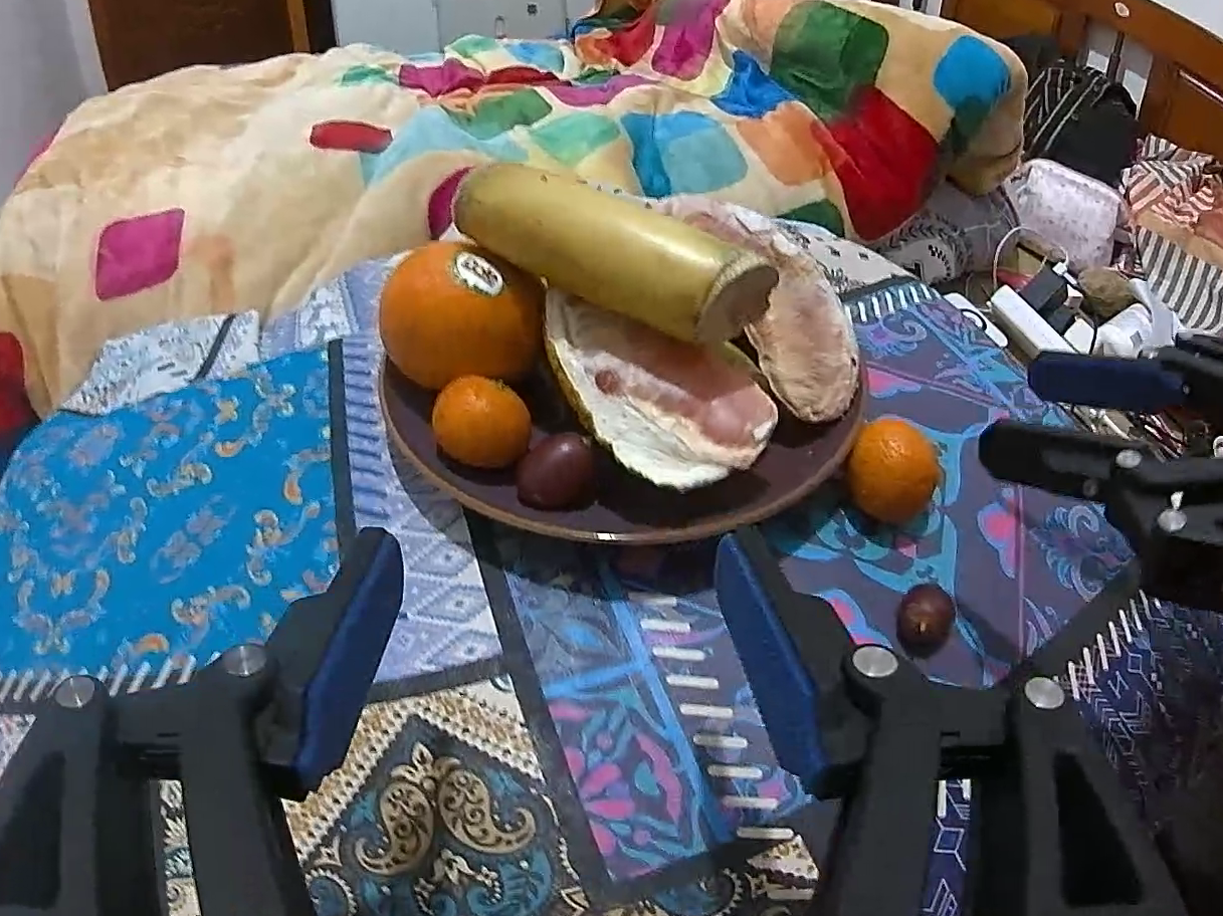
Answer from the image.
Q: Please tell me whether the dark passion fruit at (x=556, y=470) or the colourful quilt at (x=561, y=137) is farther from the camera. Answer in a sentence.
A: When the dark passion fruit at (x=556, y=470) and the colourful quilt are compared by camera distance, the farther is the colourful quilt.
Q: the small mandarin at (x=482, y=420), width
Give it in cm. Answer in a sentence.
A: In reality, the small mandarin at (x=482, y=420) is 3 cm wide.
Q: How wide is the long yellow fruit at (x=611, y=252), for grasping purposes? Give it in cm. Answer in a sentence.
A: Side to side, the width of the long yellow fruit at (x=611, y=252) is about 4 cm.
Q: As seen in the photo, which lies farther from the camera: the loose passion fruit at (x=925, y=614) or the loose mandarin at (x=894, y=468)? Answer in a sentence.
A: Of the loose passion fruit at (x=925, y=614) and the loose mandarin at (x=894, y=468), the one farther from the camera is the loose mandarin.
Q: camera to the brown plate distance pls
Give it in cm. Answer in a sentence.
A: The distance between the lens and the brown plate is 18 cm.
